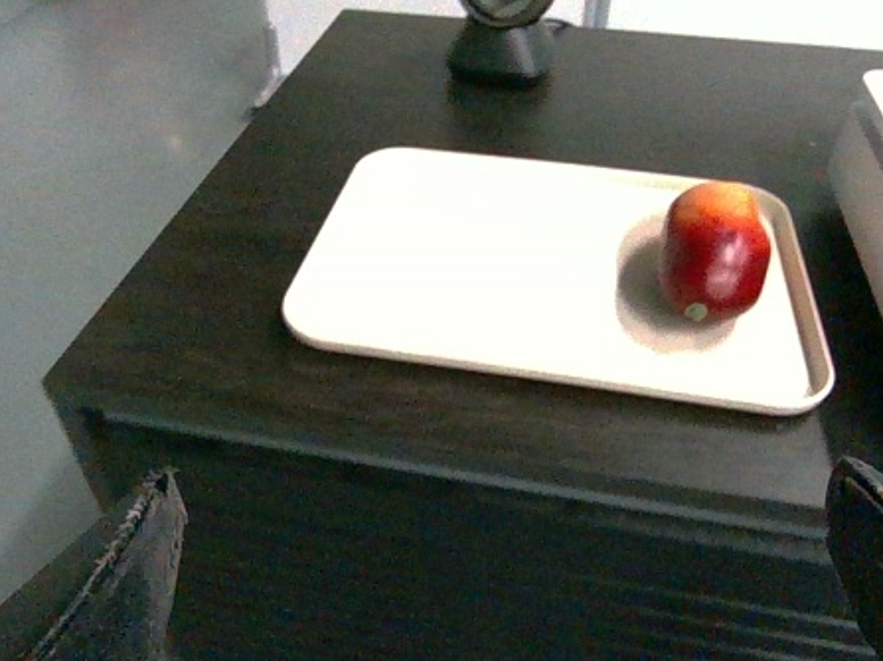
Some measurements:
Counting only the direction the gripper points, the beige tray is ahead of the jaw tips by 38.8 cm.
